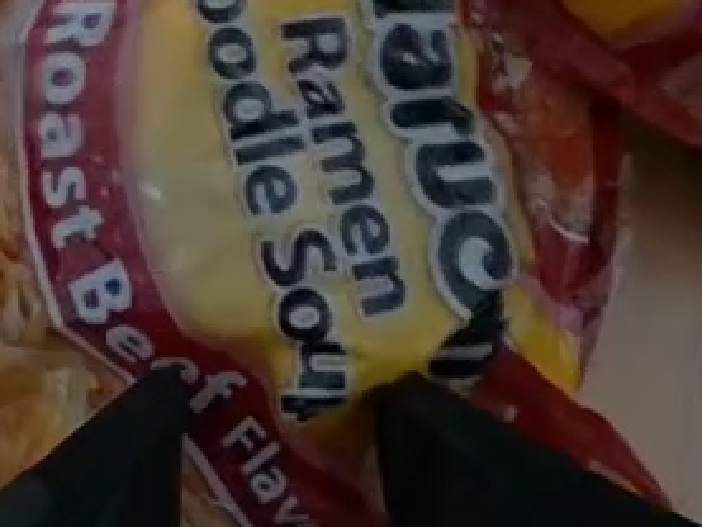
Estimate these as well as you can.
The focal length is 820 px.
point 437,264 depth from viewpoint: 10 cm.
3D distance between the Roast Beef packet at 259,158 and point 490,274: 3 cm.
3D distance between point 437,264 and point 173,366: 3 cm.
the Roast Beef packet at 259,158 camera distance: 9 cm.
